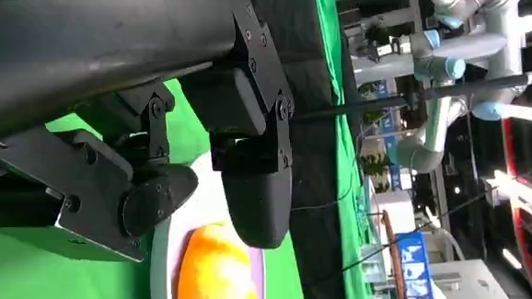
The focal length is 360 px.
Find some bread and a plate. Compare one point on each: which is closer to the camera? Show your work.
Bread: pixel (217, 297), depth ~ 24.4 cm
Plate: pixel (205, 209), depth ~ 32.1 cm
Depths: 24.4 < 32.1
Closer to the camera: bread
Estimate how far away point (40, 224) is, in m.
0.081
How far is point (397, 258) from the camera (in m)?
1.022
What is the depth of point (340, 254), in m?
0.934
